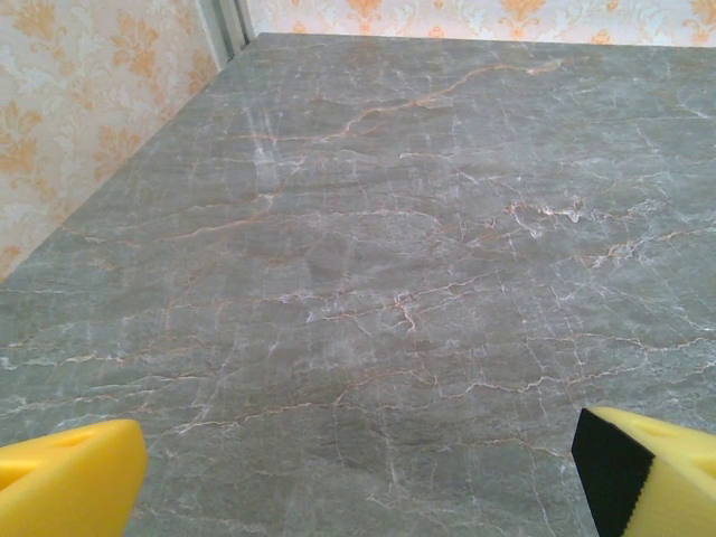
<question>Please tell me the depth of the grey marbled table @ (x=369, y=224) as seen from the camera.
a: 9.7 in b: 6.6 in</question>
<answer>a</answer>
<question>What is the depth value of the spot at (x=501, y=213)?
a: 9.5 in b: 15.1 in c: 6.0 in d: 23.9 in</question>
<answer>a</answer>
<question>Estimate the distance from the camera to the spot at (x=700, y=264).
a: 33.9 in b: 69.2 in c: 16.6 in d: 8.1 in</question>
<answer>d</answer>
